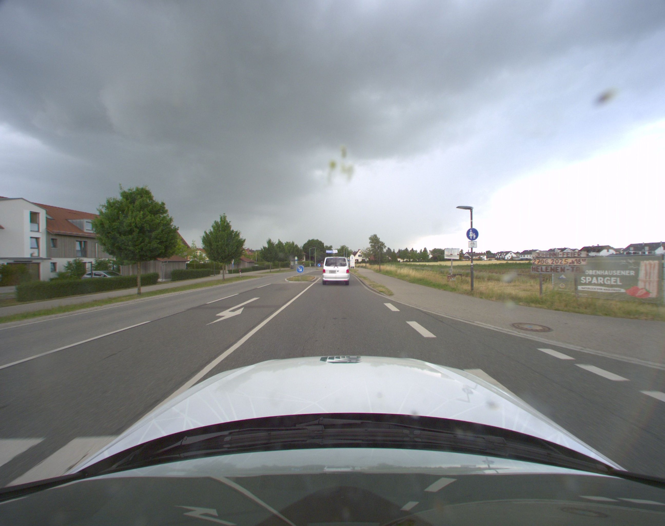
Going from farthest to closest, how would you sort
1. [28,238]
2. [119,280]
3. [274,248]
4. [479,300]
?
[274,248] > [28,238] > [119,280] > [479,300]

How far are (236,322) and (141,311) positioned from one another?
447 centimetres

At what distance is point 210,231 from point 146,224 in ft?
41.1

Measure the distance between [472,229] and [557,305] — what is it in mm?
4575

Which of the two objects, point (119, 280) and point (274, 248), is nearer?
point (119, 280)

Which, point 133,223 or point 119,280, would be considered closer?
point 133,223

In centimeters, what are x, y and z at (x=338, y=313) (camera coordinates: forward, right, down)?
(734, 4, 152)

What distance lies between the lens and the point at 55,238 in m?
30.6

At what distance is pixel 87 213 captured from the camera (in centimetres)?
3962

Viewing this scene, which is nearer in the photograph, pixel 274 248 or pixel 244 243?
pixel 244 243

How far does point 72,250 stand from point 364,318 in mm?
43805

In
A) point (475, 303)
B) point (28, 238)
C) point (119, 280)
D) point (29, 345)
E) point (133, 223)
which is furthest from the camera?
point (28, 238)

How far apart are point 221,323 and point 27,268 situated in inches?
1374

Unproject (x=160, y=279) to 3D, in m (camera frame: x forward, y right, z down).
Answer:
(29.18, -20.72, 2.09)

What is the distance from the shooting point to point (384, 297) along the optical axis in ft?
35.9

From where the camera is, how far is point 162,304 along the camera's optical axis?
10194mm

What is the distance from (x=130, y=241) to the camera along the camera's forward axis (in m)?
15.1

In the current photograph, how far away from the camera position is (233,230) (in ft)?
93.3

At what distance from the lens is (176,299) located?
11.6 meters

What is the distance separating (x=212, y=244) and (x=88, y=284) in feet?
34.0

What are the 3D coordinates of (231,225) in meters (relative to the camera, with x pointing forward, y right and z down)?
(28.89, -12.24, -4.09)

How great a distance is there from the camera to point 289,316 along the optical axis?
23.3 feet

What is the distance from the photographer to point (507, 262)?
71.9 metres
